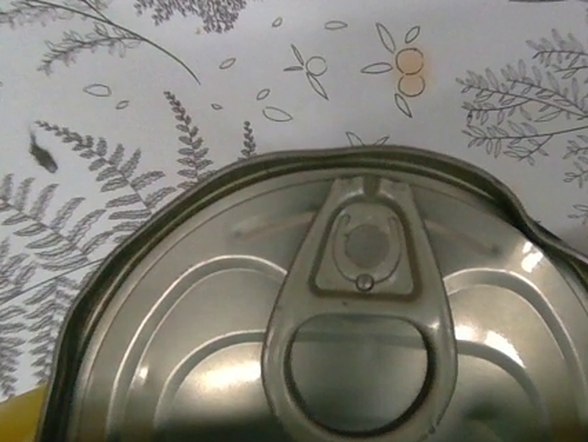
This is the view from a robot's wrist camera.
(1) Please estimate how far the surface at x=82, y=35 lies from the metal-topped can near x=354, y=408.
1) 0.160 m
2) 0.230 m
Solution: 1
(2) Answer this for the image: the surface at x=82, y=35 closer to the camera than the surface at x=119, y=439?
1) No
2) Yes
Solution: 1
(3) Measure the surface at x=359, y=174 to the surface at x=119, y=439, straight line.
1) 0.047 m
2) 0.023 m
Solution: 1
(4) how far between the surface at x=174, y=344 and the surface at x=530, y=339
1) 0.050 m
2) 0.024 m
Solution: 1
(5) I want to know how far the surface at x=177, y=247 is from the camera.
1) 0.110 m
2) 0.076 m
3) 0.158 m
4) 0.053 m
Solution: 2
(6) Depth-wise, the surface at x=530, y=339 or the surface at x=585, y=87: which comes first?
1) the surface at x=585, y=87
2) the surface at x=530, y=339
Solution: 2
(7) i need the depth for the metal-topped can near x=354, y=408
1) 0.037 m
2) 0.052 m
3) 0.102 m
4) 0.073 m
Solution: 4
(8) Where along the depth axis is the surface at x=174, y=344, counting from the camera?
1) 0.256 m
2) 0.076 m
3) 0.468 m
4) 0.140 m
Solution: 2
